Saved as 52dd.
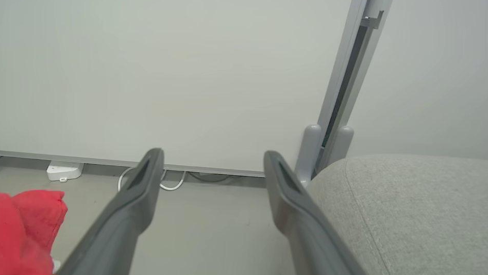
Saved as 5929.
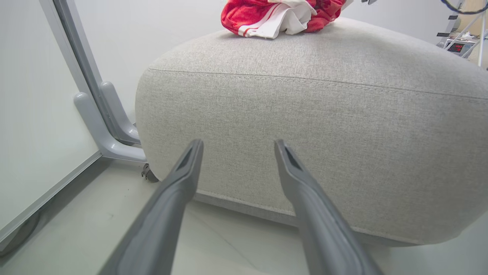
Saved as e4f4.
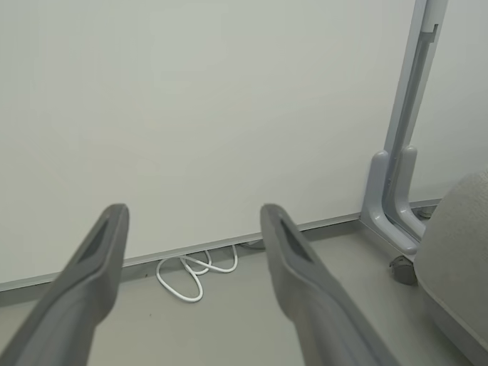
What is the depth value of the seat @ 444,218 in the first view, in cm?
Somewhere near 25.1 cm.
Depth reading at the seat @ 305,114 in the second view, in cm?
Approximately 22.0 cm.
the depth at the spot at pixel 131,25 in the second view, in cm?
About 55.8 cm.
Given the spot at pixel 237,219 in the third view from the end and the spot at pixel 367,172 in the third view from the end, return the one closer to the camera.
The spot at pixel 367,172 in the third view from the end, I think.
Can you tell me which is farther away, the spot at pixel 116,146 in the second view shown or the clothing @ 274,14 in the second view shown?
I'd go with the spot at pixel 116,146 in the second view shown.
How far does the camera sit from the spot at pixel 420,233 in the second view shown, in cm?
Roughly 24.6 cm.
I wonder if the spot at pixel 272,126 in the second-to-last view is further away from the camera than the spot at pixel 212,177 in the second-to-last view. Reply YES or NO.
NO.
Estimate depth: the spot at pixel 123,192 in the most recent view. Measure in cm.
That's 65.7 cm.
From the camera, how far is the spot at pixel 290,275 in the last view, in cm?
I'd say 7.4 cm.
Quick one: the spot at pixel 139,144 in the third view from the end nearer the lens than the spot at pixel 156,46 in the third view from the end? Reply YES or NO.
NO.
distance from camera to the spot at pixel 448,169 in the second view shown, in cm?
19.3 cm from the camera.
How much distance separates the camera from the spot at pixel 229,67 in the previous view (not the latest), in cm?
I'd estimate 25.1 cm.
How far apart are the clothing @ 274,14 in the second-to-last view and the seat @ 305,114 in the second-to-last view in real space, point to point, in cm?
Close to 18.2 cm.
